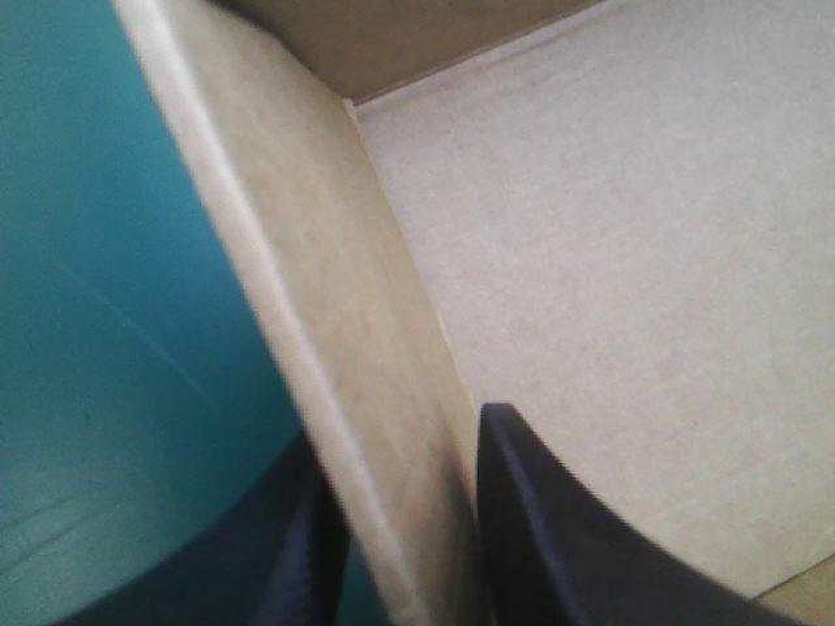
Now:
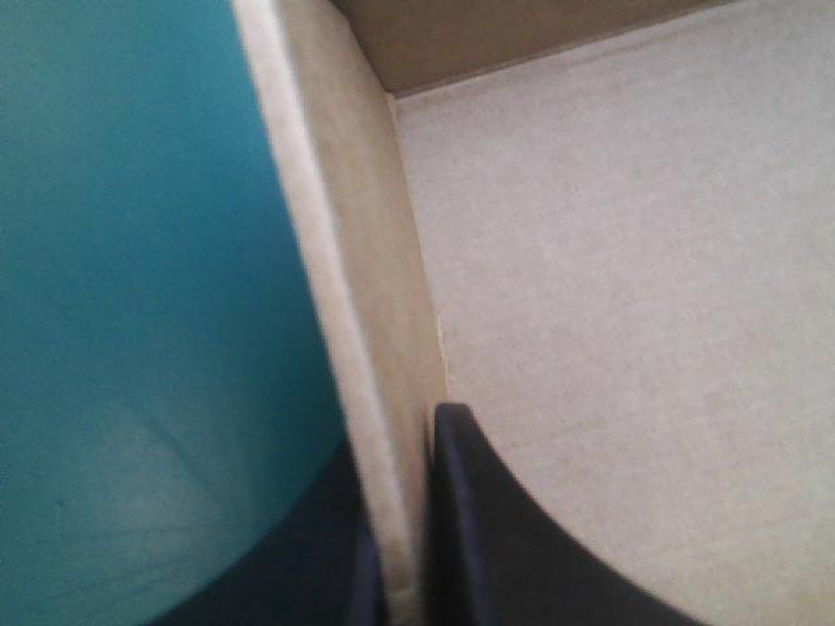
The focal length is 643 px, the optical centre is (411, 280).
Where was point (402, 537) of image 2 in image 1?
moved
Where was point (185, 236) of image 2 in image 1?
[193, 218]
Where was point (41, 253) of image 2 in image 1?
[80, 231]
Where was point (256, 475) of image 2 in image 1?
[247, 391]
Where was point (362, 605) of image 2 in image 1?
on the gripper
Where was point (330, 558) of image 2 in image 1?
on the gripper
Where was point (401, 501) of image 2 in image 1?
moved
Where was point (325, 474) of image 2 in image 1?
on the gripper
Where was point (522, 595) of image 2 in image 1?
on the gripper
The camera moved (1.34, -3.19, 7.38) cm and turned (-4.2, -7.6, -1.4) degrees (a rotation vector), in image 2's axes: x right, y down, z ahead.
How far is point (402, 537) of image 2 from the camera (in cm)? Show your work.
In image 1: it moved, so can't triangulate
Depth ≈ 8.2 cm
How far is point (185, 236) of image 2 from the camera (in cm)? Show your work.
In image 1: (193, 218)
Lens distortion: small
Corrected for the turn = (193, 218) rotated by (4.2, 7.6, 1.4) degrees = (285, 169)
Shift in x = 285 − 185 = 100 px
Pixels from centre = 285 − 411 = -126 px
Depth = (focal length × move right − pixels from centre × move ahead) / shift = (643 × 1.34 − (-126) × 7.38) / 100 = (861.62 − (-929.88)) / 100 = 1791.5 / 100 = 17.9 cm
